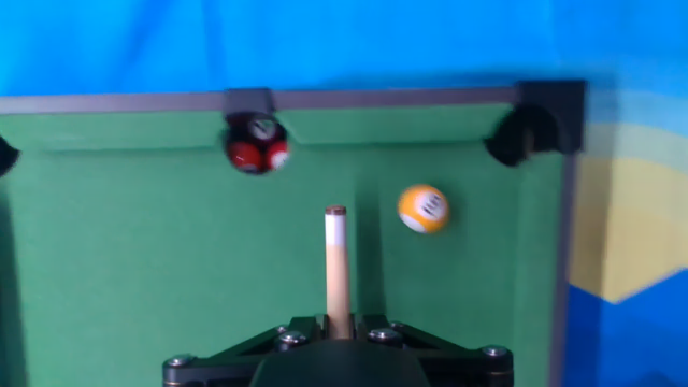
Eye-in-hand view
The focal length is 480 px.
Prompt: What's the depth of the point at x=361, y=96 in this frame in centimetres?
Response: 25.5

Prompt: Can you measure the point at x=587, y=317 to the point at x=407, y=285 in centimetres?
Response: 15.8

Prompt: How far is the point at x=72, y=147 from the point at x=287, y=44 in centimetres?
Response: 14.1

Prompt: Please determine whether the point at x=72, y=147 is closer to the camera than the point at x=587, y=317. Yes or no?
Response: yes

